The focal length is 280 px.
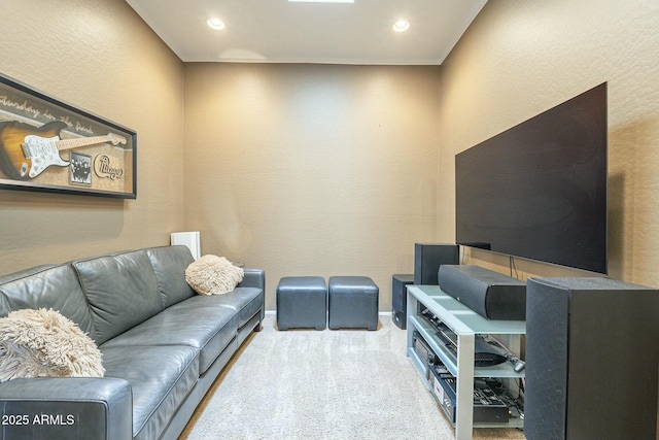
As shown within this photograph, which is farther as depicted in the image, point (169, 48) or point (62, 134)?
point (169, 48)

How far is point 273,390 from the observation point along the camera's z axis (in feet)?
6.26

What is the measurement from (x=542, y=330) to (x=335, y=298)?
2.02m

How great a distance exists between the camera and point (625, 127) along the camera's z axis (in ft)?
4.13

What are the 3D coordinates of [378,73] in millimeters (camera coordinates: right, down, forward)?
(596, -1782, 3377)

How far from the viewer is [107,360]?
1.42 meters

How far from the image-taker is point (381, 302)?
11.3ft

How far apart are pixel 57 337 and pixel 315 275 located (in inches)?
98.1

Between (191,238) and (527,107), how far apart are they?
3347 millimetres

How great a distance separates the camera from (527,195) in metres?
1.62

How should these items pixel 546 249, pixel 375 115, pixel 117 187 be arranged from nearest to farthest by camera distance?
1. pixel 546 249
2. pixel 117 187
3. pixel 375 115

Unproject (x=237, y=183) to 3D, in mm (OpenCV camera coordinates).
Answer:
(-1129, -441, 3395)

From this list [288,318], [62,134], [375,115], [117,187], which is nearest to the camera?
[62,134]

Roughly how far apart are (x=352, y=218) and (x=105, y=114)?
99.9 inches

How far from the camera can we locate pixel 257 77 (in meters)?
3.35

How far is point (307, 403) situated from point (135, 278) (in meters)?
1.49

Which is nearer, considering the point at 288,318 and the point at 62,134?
the point at 62,134

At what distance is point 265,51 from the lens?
314 cm

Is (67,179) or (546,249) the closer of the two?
(546,249)

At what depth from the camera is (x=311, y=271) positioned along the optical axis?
3422 millimetres

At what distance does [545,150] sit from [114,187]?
3014 millimetres

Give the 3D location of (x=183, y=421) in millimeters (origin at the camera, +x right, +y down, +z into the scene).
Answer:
(-757, 1049, 1440)

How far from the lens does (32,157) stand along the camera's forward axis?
1.61 meters
